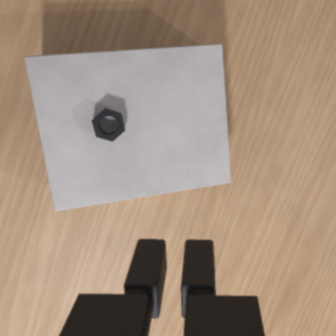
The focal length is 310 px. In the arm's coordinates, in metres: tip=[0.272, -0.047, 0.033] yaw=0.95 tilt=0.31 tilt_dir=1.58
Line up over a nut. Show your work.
Nut: at (106, 134)
Going straight down, the gripper lands at: (149, 166)
Offset right in the picture ~ -0.028 m
Offset up in the picture ~ 0.025 m
Picture right, in the arm's axes = (cos(yaw), sin(yaw)) = (cos(0.95), sin(0.95)) = (0.582, 0.813)
Picture up, in the arm's axes = (-sin(yaw), cos(yaw)) = (-0.813, 0.582)
Move = offset right * picture right + offset up * picture up = -0.028 * (0.582, 0.813) + 0.025 * (-0.813, 0.582) = (-0.037, -0.008) m
Goal = tip + move = (0.272, -0.047) + (-0.037, -0.008) = (0.235, -0.055) m
Distance to move = sqrt((-0.037)**2 + (-0.008)**2) = 0.038 m
Lined up before moving (within 0.02 m)? 0.038 >= 0.02, so no
